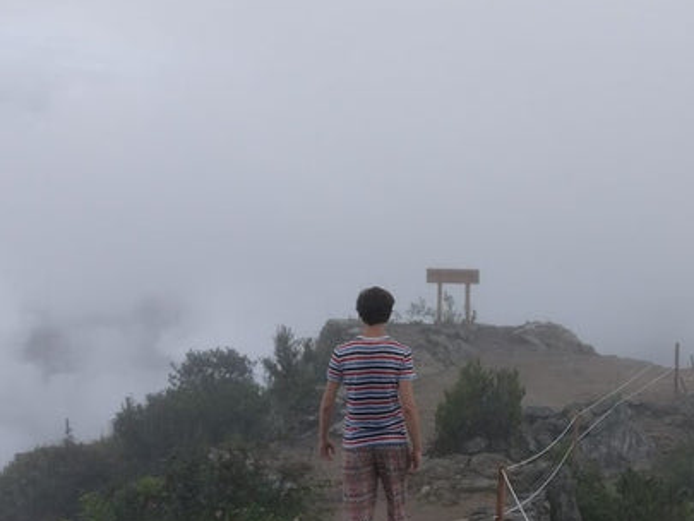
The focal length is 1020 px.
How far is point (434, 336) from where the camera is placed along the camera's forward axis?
22.2m

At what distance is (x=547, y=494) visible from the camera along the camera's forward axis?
10120mm

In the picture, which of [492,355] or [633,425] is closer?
[633,425]

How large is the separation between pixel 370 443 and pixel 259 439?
919 cm

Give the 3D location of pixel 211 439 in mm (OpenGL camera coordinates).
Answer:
(-1946, -2630, -15258)

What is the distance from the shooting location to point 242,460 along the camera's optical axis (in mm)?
10096

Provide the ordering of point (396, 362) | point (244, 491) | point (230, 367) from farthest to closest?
point (230, 367) → point (244, 491) → point (396, 362)

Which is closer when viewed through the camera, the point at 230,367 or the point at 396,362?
the point at 396,362

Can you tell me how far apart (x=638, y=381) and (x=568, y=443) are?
9362 millimetres

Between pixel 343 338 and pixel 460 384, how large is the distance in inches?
277

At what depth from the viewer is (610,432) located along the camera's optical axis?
17.0 m

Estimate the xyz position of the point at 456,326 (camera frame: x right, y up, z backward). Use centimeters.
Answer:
(259, -158, -2417)

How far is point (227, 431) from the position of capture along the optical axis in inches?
610

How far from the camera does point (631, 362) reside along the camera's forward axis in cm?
2523

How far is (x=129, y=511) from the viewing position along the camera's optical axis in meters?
11.4

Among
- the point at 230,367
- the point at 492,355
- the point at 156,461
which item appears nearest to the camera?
the point at 156,461

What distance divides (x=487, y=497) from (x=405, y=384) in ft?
16.0

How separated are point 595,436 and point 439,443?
5030mm

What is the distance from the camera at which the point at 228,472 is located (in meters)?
9.87

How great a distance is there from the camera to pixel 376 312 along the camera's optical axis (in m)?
6.07

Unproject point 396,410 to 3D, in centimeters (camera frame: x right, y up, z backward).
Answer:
(29, -90, -606)

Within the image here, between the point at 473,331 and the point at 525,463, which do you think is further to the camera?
the point at 473,331

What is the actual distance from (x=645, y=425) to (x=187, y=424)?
8.78 meters
